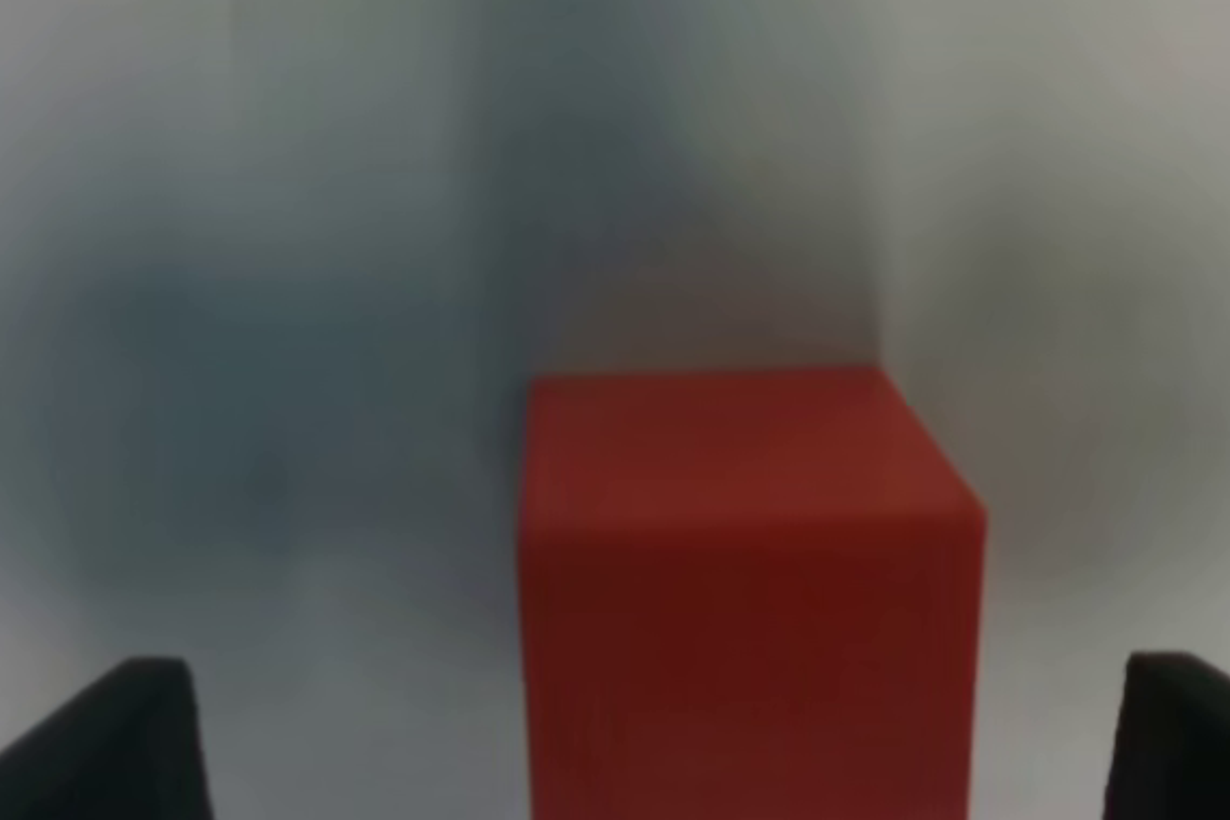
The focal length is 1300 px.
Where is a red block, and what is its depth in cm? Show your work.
Pixel: (752, 611)
Edges: (523, 627), (978, 627)
Apparent span = 978 - 523 = 455 px
Physical span ≈ 4.1 cm
Depth = focal length · physical span / apparent span = 1300 · 4.1 / 455 = 11.7 cm
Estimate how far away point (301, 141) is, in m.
0.15
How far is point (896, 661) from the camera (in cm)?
12.0
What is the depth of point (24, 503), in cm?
15.9
